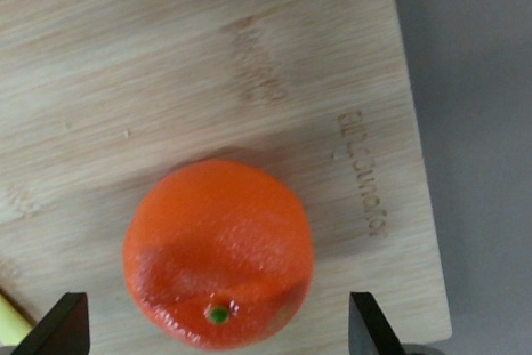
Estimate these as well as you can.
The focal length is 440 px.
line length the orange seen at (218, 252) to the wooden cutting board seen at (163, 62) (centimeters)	7.6
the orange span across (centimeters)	7.2
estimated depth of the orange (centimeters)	15.2
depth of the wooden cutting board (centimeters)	17.3
